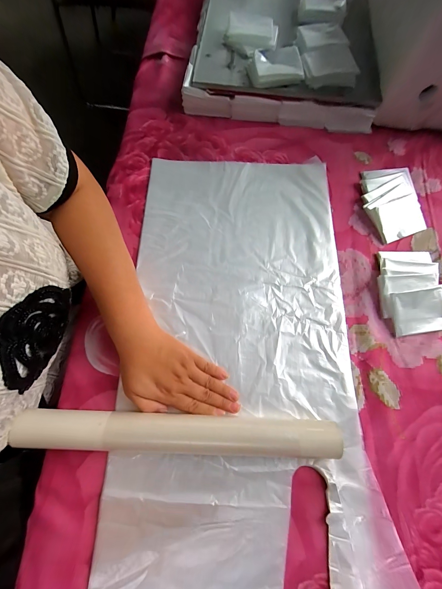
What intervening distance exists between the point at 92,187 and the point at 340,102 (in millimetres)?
422

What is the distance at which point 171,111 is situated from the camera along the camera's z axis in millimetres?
466

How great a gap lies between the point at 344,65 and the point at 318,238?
28.3cm

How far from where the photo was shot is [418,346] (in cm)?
35.3

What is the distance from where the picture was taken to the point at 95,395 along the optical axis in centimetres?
31.6

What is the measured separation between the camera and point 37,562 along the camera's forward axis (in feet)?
0.862

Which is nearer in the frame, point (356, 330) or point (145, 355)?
point (145, 355)

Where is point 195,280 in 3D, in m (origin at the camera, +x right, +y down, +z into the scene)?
(-0.037, -0.020, 0.368)

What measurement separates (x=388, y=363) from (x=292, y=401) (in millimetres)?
145

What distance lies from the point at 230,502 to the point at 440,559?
0.239 meters

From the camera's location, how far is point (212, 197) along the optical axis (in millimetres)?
414

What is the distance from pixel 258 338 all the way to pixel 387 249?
25.6 centimetres

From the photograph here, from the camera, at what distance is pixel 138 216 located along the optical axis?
401 mm

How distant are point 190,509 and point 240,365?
16.5cm

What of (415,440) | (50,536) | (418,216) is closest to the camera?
(50,536)

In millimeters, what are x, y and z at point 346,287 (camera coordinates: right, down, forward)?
(188, -11, 378)

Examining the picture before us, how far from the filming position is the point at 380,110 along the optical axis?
431 mm

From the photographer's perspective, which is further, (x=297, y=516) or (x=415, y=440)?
(x=415, y=440)

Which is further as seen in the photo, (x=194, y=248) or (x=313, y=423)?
(x=194, y=248)

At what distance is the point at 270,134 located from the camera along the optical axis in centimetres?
45.1

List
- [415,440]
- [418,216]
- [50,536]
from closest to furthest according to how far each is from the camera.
1. [50,536]
2. [415,440]
3. [418,216]

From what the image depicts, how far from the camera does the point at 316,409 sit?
0.321 metres

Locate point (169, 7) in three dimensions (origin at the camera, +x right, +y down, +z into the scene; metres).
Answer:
(-0.105, -0.587, 0.513)
